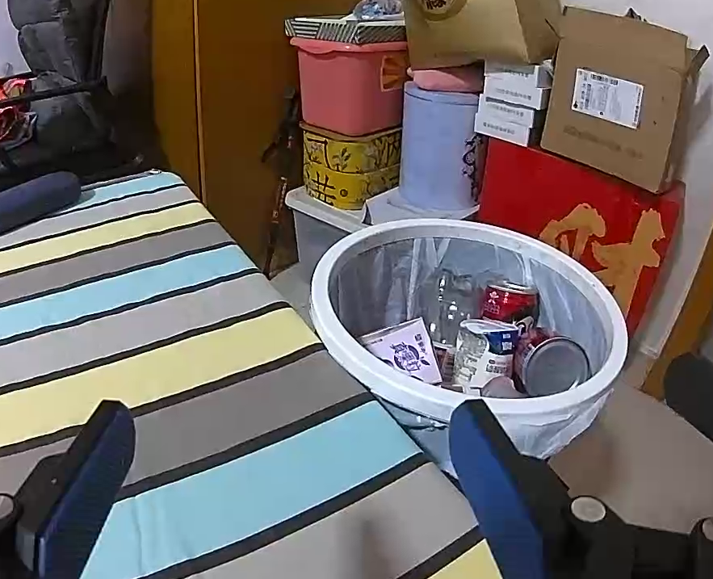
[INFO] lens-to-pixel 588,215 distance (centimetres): 82.1
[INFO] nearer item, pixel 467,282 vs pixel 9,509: pixel 9,509
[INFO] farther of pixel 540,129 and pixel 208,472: pixel 540,129
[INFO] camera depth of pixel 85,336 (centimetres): 29.4
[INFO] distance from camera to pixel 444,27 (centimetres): 80.3
